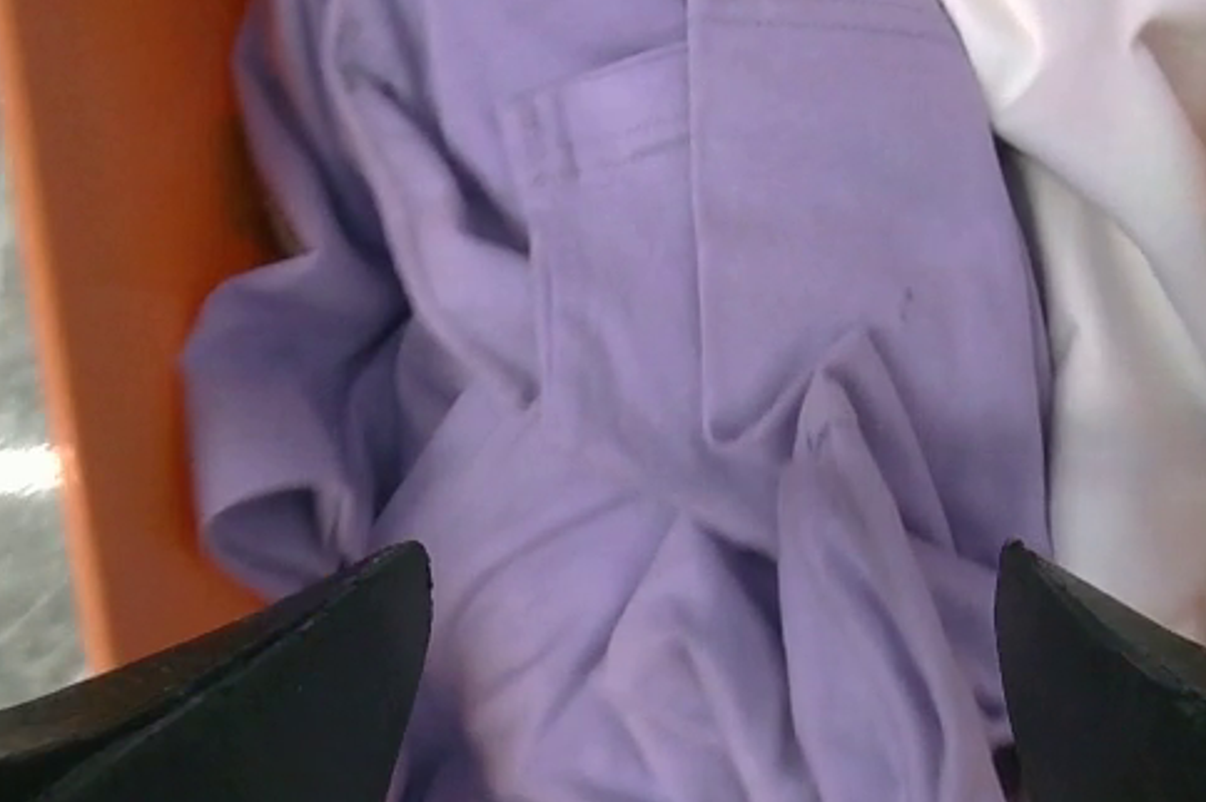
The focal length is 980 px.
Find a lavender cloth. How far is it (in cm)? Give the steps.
Pixel: (654, 322)
Opposite edges: (195, 453), (1042, 453)
Size in pixels = 1042 - 195 = 847 px
True size: about 18.8 cm
Distance = focal length * true size / size in pixels = 980 * 18.8 / 847 = 21.8 cm
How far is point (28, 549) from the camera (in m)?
0.343
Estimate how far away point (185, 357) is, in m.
0.212
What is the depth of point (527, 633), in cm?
25.0
